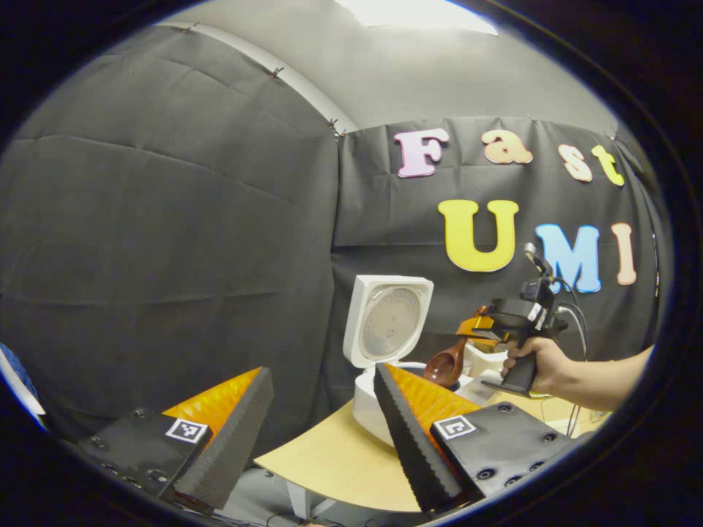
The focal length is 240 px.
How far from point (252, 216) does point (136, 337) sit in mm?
558

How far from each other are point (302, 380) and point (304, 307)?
40.7 cm

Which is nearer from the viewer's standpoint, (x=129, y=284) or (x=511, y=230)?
(x=129, y=284)

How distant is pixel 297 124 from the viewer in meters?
0.913

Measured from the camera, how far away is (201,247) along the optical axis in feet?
1.796

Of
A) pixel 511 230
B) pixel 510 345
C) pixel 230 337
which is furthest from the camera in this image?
pixel 511 230

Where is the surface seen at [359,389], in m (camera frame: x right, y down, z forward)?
(0.031, 0.356, 0.505)

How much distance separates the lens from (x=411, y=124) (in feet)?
3.622

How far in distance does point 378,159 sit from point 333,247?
1.981ft

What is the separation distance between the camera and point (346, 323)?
1.064 metres

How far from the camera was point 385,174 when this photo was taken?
1.110 meters

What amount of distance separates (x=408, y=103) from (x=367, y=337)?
3036mm

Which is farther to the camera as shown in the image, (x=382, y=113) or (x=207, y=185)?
(x=382, y=113)

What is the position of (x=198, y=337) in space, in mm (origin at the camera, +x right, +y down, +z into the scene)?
(-428, 239, 527)

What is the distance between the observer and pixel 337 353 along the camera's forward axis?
3.493ft

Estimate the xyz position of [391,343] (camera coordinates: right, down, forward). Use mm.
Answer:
(116, 251, 610)

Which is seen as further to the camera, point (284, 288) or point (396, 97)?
point (396, 97)

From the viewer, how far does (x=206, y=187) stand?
1.765 ft

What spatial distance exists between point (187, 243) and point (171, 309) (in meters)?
0.205

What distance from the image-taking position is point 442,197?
3.149 feet

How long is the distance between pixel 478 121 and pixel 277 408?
74.86 inches

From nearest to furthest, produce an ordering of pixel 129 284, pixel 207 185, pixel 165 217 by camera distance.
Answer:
pixel 129 284, pixel 165 217, pixel 207 185

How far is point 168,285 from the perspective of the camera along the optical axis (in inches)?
17.87
